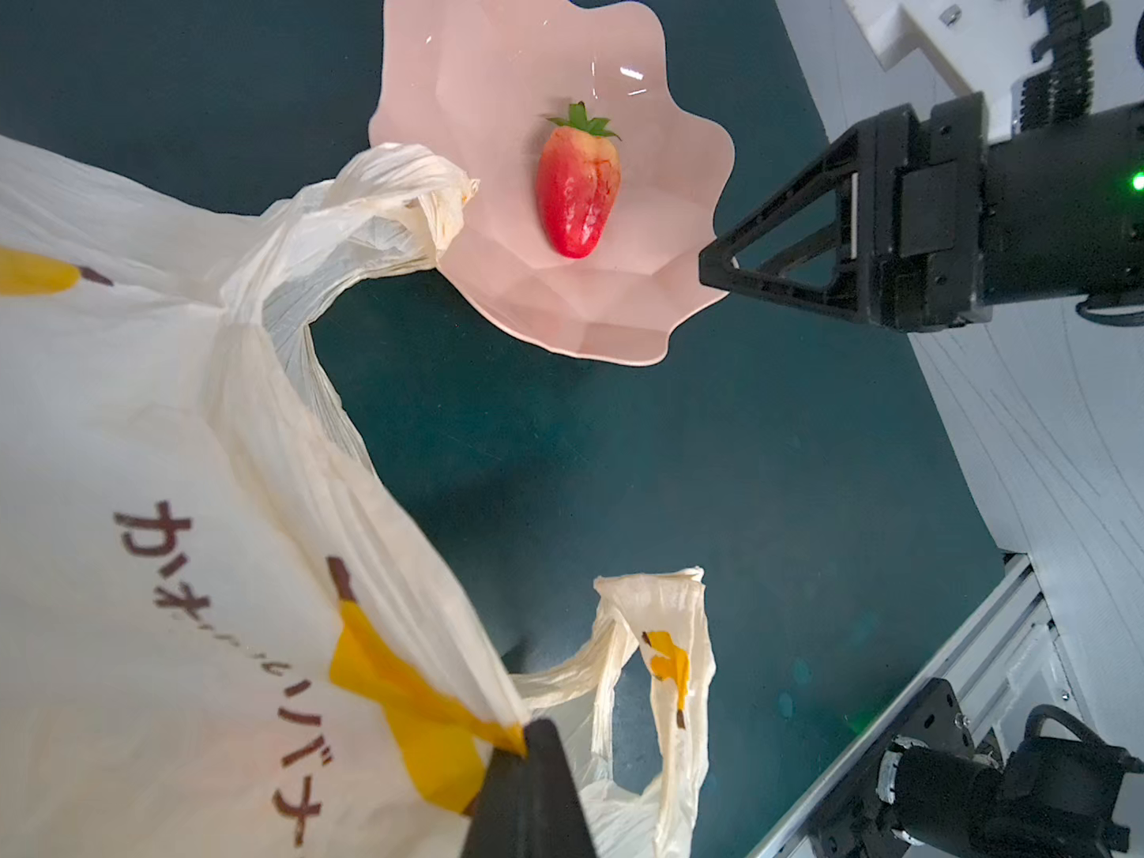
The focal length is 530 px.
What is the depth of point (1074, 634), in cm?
54.7
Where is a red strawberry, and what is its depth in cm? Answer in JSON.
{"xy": [581, 166], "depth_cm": 32.9}
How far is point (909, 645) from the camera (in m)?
0.463
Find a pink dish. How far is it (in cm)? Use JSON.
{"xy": [487, 64], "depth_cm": 33.4}
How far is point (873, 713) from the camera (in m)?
0.430
